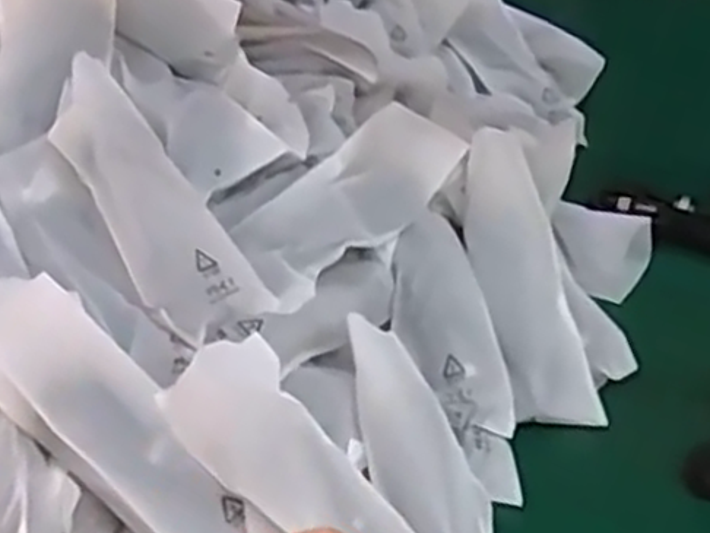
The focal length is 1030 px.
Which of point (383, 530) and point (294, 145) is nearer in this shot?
point (383, 530)

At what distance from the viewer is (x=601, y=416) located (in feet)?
1.68

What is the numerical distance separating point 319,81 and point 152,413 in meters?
0.22

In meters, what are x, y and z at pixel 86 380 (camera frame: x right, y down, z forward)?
(-0.111, 0.047, 0.419)

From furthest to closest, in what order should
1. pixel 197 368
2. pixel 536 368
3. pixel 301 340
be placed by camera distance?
pixel 536 368
pixel 301 340
pixel 197 368

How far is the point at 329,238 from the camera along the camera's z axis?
1.618ft

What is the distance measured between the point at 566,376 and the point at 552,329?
24 mm

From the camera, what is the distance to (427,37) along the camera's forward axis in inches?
27.05

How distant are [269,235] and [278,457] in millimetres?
109

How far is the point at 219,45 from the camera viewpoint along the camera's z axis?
516mm

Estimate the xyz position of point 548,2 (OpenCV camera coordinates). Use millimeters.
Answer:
(164, -224, 882)

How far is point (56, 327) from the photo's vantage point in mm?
417

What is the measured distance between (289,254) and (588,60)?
322 mm

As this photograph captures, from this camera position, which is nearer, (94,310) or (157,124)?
(94,310)

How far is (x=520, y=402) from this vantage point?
0.51 m

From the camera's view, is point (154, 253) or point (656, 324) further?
point (656, 324)

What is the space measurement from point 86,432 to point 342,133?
0.21 m

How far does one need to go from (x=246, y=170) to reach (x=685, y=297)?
27.4 cm

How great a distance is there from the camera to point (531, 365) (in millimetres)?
519

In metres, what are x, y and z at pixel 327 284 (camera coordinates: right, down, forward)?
(-0.013, 0.008, 0.492)

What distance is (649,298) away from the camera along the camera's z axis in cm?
59.3

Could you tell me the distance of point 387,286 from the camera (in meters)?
0.51

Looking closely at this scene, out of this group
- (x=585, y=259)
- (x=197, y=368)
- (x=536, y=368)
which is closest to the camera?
(x=197, y=368)
